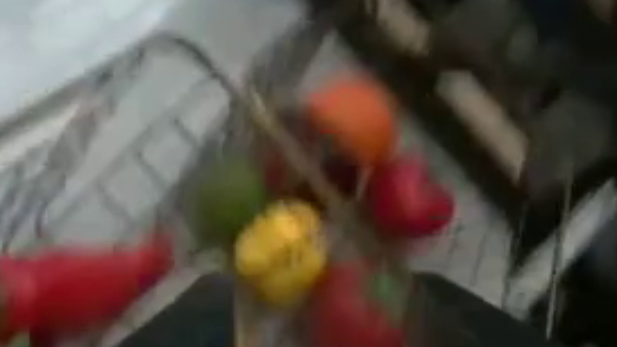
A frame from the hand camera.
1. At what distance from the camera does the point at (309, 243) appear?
Approx. 434 mm
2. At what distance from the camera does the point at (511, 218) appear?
Approx. 746 mm
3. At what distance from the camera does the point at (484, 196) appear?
Approx. 735 mm
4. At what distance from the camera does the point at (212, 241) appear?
Approx. 442 mm
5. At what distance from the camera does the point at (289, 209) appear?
Approx. 444 mm
